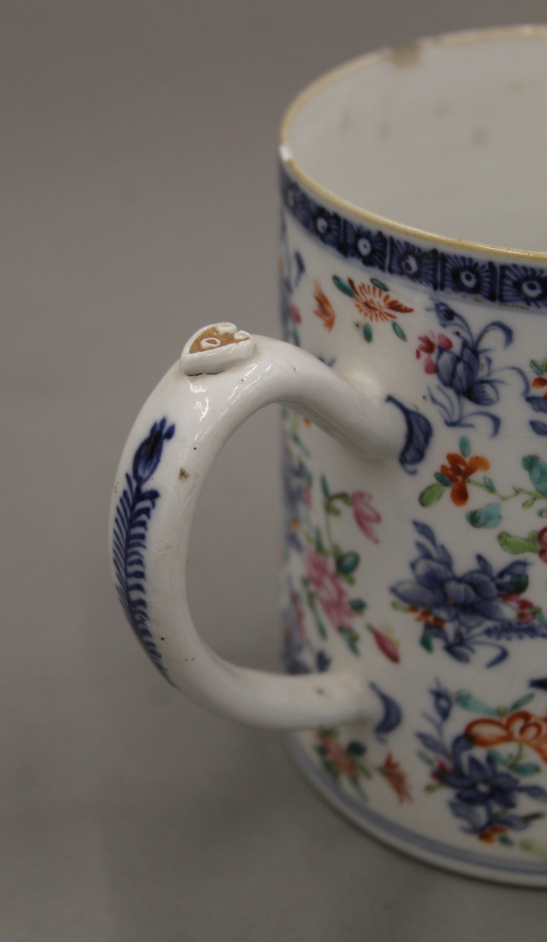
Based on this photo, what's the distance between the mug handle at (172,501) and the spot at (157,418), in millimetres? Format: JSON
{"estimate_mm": 17}
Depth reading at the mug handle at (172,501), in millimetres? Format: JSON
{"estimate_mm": 353}
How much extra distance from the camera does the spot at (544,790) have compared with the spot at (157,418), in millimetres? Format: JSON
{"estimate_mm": 57}
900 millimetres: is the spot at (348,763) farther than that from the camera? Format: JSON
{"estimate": false}
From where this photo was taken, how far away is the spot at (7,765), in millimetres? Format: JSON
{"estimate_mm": 462}
